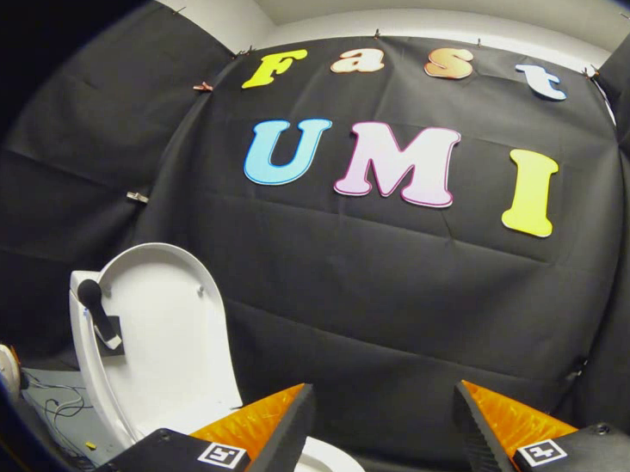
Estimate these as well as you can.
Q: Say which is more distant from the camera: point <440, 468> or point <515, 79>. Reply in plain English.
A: Point <515, 79> sits farther back.
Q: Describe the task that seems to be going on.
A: The gripper seems to be working around a toilet, perhaps to move its lid, though the exact task isn't clear.
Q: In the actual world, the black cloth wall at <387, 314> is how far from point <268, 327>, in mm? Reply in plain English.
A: About 383 millimetres.
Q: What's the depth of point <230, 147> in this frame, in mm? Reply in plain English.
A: It's 1163 millimetres away.
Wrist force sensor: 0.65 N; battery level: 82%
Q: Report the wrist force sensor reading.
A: 0.65 N
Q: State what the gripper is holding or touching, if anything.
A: The gripper's jaws are open and it isn't holding anything.
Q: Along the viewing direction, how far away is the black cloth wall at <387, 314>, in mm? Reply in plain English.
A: About 716 millimetres.
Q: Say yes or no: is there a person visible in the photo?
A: No, there isn't.
